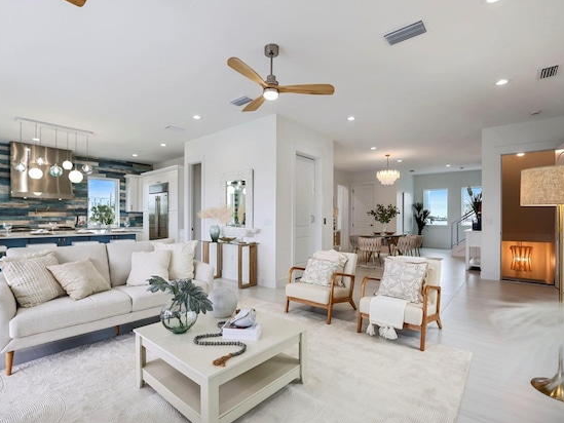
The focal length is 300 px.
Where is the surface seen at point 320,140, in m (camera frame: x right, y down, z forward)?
(0.80, -1.53, 6.41)

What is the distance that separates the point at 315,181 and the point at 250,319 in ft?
14.8

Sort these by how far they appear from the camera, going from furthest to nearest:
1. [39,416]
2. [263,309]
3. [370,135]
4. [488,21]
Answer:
[370,135] > [263,309] > [488,21] > [39,416]

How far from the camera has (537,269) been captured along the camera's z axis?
6.22 meters

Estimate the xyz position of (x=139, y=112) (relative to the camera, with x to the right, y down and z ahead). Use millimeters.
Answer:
(-2465, -1709, 5059)

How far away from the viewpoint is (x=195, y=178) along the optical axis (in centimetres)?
762

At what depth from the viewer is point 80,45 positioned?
3.03 metres

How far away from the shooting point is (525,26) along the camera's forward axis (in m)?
2.83

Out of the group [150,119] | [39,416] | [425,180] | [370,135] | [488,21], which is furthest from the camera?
[425,180]

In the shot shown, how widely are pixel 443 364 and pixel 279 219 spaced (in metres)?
3.29

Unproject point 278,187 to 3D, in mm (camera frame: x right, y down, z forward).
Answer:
(-63, -432, 5322)

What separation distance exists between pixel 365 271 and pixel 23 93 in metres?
7.10

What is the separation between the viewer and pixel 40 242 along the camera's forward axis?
562 centimetres

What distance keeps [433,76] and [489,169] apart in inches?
127

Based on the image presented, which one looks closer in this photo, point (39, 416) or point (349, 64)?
point (39, 416)

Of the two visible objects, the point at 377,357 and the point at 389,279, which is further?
the point at 389,279

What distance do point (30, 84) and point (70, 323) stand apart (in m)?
3.33

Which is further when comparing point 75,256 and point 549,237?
point 549,237

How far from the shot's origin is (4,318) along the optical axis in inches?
92.3

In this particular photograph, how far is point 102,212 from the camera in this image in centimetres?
781

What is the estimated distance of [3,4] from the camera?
95.1 inches

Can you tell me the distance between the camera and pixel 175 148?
7.75m

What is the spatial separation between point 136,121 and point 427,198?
36.5 feet
